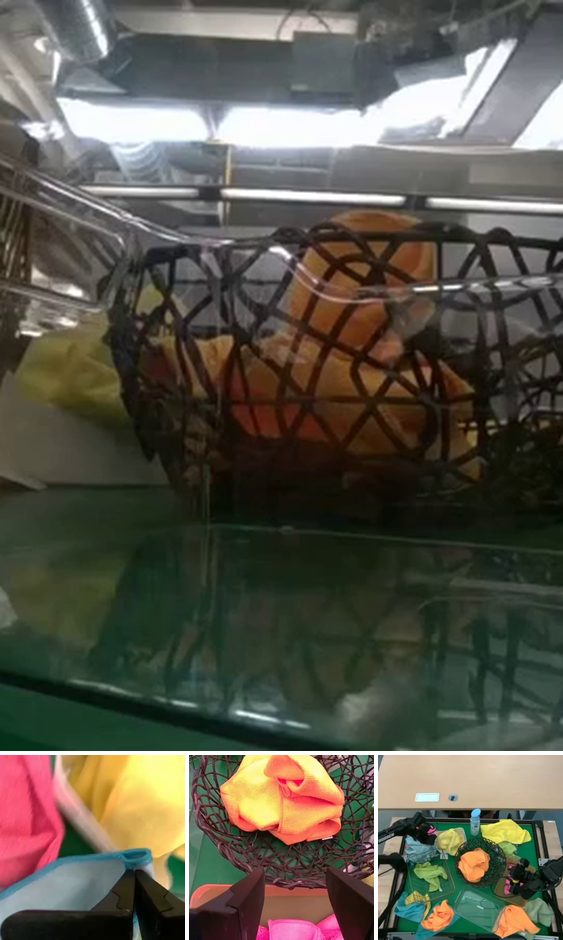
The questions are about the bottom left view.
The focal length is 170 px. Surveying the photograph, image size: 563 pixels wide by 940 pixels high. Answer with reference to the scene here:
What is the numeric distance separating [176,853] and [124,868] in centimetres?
8.7

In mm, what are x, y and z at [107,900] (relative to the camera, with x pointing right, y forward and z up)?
(6, 65, -21)

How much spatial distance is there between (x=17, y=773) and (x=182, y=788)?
0.424 ft

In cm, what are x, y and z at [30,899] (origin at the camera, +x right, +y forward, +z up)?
(-5.1, 14.4, -4.3)

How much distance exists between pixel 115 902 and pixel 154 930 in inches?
0.71

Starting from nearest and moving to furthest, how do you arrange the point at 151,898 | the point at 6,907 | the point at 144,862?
the point at 151,898, the point at 144,862, the point at 6,907

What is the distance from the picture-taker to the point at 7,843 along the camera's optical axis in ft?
0.453

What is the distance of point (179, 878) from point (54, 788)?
0.228 metres

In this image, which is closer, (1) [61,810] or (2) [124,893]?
(2) [124,893]

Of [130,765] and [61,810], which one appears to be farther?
[61,810]

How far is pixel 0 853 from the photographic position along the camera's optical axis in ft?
0.443

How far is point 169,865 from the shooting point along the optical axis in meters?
0.243

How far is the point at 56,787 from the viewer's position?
149mm

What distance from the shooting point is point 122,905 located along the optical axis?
6.0 cm

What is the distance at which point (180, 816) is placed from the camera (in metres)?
0.104

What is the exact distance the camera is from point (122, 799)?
0.115 meters

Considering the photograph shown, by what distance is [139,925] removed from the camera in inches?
3.27

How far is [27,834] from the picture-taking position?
0.507 feet

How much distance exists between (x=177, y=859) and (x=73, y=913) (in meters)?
0.253

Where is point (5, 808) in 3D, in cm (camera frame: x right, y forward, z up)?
(-6.9, 14.2, 3.1)

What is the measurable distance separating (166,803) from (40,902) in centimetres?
12.5

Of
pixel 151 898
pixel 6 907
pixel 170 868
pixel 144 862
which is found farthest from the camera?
pixel 170 868

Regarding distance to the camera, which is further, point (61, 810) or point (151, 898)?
point (61, 810)
